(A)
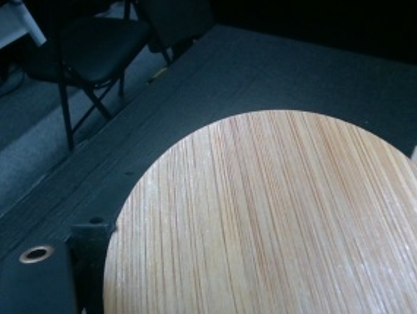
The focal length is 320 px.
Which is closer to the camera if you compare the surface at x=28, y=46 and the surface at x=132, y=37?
the surface at x=132, y=37

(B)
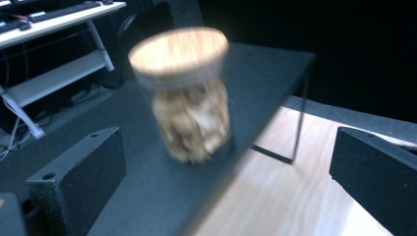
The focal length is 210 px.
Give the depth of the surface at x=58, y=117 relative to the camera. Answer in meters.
It's 2.00 m away.

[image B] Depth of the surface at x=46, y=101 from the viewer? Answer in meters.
The camera is 2.03 m from the surface at x=46, y=101.

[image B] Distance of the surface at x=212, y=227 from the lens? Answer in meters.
About 0.33 m.

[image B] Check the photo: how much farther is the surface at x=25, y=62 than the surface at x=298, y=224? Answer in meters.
1.48 m farther.

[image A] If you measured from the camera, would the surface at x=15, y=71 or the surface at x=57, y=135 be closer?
The surface at x=57, y=135 is closer.

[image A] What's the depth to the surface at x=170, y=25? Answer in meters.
Roughly 1.30 m from the viewpoint.

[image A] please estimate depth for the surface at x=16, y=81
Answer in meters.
About 2.17 m from the camera.

